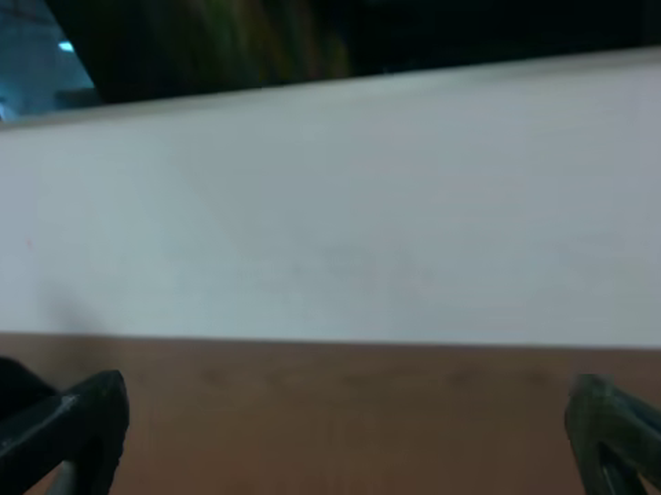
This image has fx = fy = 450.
The image puts pixel column 518, row 277 at a depth of 22.9 inches.
The image puts the white wall at pixel column 364, row 219 at a depth of 23.9 inches.
The image puts pixel column 340, row 321 at a depth of 26.1 inches.
The image puts pixel column 167, row 307 at a depth of 28.5 inches.
The image puts pixel column 205, row 208 at a depth of 25.9 inches.
The image puts pixel column 262, row 421 at a depth of 20.0 inches.
